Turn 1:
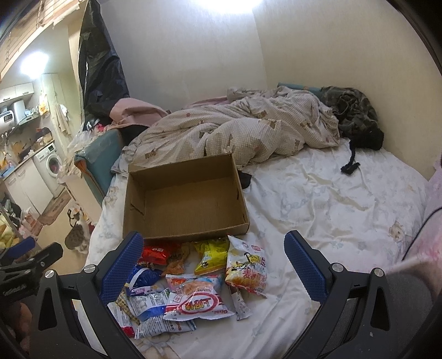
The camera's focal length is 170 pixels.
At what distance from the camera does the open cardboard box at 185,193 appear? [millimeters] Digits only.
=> 485
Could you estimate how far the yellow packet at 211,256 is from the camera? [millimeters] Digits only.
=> 307
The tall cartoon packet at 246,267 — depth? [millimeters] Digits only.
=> 264
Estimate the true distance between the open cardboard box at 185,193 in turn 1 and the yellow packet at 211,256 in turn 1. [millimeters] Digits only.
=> 223
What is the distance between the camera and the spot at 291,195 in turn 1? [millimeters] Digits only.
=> 452
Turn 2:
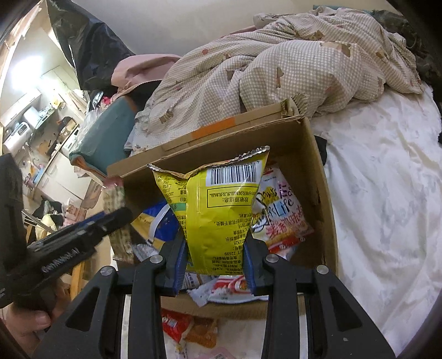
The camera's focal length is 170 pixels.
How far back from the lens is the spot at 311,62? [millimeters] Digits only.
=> 223
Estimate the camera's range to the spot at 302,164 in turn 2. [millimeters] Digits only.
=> 211
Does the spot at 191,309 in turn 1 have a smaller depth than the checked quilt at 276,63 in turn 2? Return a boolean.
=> True
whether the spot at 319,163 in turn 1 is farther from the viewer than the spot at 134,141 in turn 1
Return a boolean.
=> False
